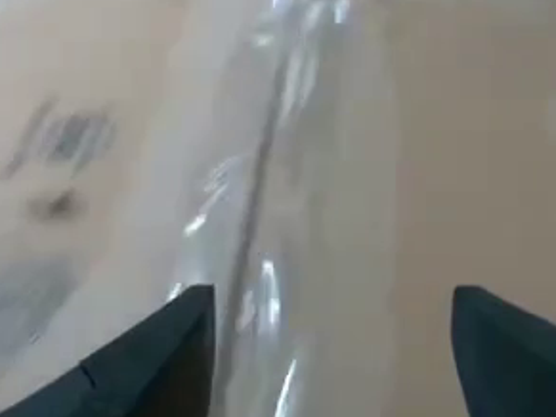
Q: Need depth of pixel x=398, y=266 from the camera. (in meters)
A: 0.39 m.
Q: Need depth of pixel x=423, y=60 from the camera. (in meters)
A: 0.51 m.
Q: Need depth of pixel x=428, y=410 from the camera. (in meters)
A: 0.34 m.
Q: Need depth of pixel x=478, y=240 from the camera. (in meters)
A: 0.40 m.
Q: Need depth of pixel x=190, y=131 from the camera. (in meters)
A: 0.47 m.
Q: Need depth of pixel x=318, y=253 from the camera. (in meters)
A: 0.40 m.
